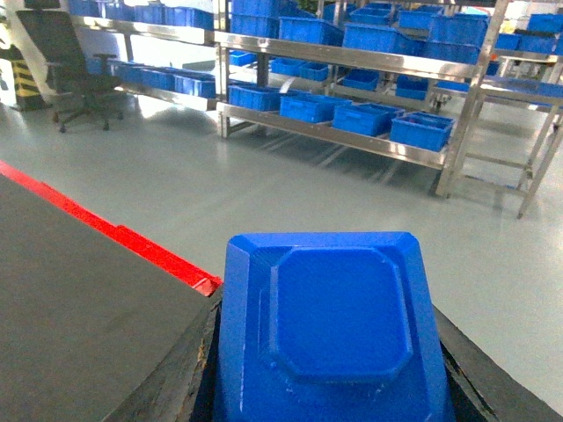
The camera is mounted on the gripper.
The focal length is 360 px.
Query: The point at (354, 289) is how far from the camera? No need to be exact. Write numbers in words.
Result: seven centimetres
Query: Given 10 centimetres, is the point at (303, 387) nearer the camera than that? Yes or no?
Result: yes
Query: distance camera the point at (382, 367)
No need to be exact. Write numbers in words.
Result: six centimetres
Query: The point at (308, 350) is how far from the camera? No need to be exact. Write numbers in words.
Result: seven centimetres
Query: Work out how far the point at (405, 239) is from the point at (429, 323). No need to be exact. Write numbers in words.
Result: two centimetres
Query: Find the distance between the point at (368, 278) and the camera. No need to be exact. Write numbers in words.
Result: seven centimetres
